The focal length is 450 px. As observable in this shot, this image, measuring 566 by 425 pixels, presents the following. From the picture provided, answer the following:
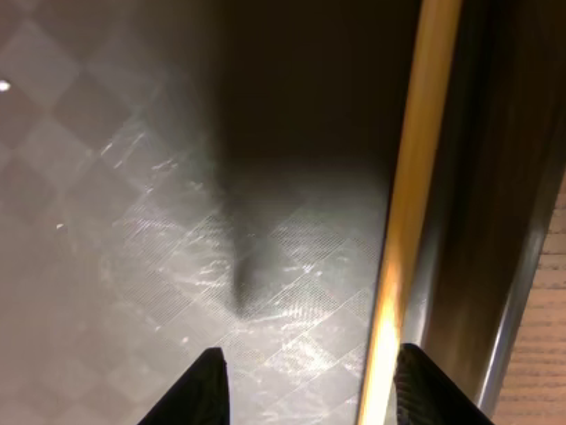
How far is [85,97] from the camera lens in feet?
0.302

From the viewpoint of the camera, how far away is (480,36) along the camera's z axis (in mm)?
81

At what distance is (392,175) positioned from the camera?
9.4 centimetres

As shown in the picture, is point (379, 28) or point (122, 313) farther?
point (122, 313)

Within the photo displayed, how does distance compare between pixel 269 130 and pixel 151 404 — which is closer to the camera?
pixel 269 130

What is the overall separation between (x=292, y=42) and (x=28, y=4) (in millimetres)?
49

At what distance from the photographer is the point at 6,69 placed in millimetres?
91

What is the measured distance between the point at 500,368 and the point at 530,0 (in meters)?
0.079

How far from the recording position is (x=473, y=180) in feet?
0.301

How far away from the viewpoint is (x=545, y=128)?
0.083m

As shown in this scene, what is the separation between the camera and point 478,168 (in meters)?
0.090

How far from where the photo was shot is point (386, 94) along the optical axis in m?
0.087

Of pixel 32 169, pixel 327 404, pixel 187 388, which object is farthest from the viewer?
pixel 327 404

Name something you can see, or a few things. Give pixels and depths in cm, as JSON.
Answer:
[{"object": "wooden chopstick", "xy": [413, 180], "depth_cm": 9.1}]

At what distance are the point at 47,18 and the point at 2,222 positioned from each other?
0.153 feet

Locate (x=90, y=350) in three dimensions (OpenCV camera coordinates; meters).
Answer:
(-0.049, 0.036, 0.119)

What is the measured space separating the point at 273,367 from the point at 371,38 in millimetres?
83

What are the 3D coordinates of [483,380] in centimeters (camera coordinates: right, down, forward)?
(4.8, 4.0, 10.3)
